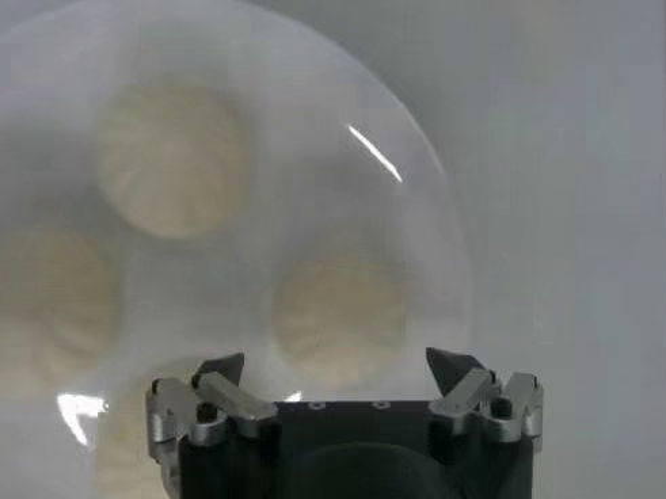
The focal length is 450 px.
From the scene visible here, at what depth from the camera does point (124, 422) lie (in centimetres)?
23.3

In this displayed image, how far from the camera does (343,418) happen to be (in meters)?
0.16

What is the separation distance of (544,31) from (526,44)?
0.071ft

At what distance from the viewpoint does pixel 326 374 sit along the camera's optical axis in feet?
0.91

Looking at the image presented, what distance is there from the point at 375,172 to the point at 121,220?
153mm

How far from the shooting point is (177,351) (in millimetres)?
245

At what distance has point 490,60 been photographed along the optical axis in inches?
13.10

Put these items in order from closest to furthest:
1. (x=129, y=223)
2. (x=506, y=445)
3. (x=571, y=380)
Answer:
(x=506, y=445)
(x=129, y=223)
(x=571, y=380)

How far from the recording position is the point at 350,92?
0.917 feet

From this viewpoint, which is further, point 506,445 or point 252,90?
point 252,90

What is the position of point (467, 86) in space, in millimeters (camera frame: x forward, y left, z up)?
(325, -96, 117)

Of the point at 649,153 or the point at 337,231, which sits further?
the point at 649,153

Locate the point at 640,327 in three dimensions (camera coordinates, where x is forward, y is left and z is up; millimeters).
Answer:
(375, -255, -65)

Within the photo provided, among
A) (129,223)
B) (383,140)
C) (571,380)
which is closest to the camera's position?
(129,223)

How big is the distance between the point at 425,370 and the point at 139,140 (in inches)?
8.88

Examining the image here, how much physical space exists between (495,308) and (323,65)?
20.3 centimetres

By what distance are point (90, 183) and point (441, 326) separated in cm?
23.1

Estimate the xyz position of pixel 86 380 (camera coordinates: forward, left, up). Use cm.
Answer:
(22.9, 13.1, -6.9)

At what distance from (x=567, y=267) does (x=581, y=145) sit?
9.8cm

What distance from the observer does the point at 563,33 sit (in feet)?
1.17

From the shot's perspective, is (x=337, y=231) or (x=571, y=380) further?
(x=571, y=380)

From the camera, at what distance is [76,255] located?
230 mm

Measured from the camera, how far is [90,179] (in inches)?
9.15
